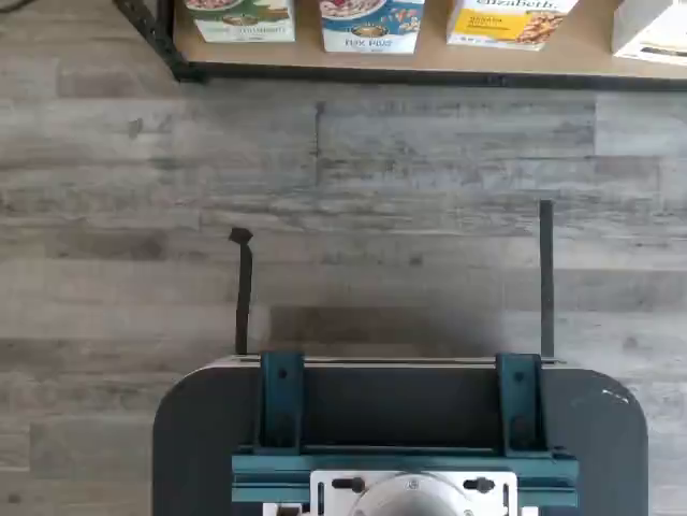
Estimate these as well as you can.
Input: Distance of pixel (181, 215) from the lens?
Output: 99.8 cm
